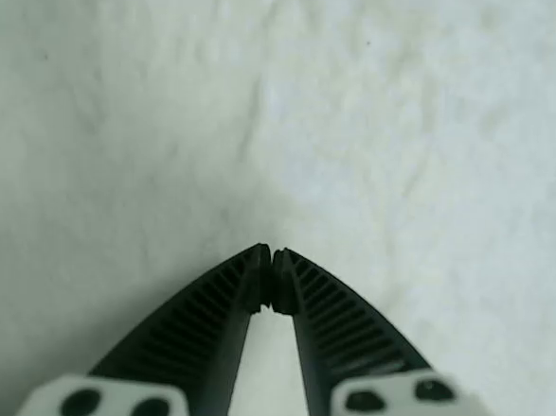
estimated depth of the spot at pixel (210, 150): 141 millimeters
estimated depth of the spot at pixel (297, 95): 144 millimeters
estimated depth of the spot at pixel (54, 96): 139 millimeters
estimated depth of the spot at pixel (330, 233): 141 millimeters
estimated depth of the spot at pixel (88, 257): 136 millimeters
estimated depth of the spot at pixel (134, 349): 91 millimeters
